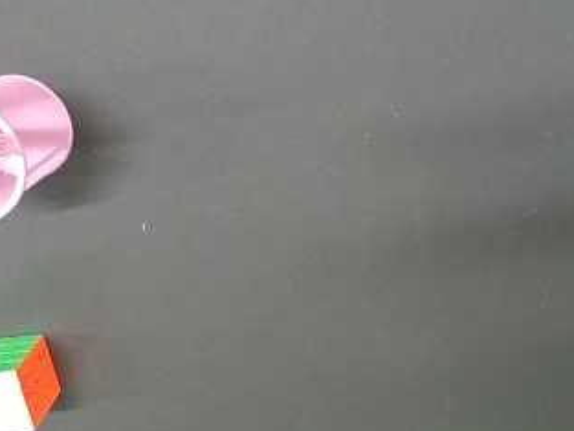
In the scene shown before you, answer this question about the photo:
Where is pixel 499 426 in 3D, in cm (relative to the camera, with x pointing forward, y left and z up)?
(62.0, -19.0, -18.8)

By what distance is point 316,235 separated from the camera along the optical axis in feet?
1.88

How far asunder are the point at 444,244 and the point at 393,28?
0.17 metres

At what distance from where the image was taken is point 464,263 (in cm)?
56.9

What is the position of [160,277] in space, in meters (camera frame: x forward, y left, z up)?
(0.596, 0.104, -0.052)

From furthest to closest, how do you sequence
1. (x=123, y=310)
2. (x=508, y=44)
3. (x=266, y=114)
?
(x=123, y=310)
(x=266, y=114)
(x=508, y=44)

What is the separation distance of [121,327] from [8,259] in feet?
0.36

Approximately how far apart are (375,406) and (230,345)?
5.47 inches

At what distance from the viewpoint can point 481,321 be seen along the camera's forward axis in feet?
1.92

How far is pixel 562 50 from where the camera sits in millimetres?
505

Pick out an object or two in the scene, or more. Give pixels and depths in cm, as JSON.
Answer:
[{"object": "small colourful puzzle cube", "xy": [4, 384], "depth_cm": 57.7}]

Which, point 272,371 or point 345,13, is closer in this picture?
point 345,13

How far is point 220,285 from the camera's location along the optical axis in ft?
1.95

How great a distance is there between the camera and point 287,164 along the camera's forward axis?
55.3 cm

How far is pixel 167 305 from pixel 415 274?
0.21m

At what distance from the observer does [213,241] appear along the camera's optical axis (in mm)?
581

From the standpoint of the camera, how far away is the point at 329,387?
620 mm
